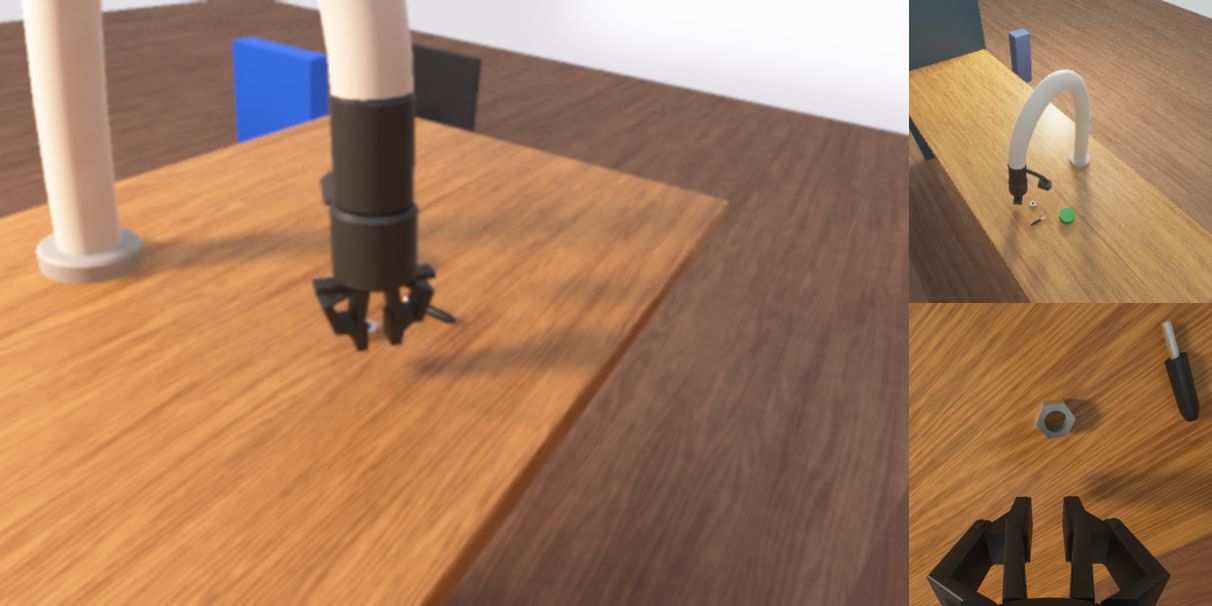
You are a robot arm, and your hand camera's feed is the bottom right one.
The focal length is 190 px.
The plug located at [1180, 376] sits 0.100 meters from the camera.
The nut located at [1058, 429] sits 0.110 meters from the camera.
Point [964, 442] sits 0.113 meters from the camera.
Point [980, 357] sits 0.091 meters from the camera.
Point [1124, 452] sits 0.131 meters from the camera.
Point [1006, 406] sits 0.105 meters from the camera.
